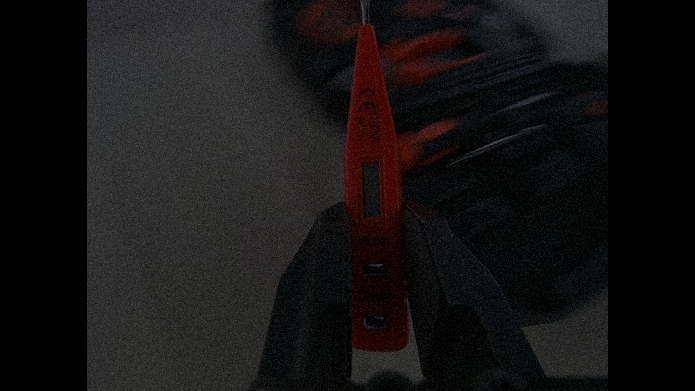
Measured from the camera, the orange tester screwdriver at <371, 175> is 9.3 cm away.
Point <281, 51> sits 24.9 cm from the camera.
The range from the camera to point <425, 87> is 22.6 cm.
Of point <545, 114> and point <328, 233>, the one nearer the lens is point <328, 233>.
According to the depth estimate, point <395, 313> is 8.6 cm from the camera.
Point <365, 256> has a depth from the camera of 8.8 cm.
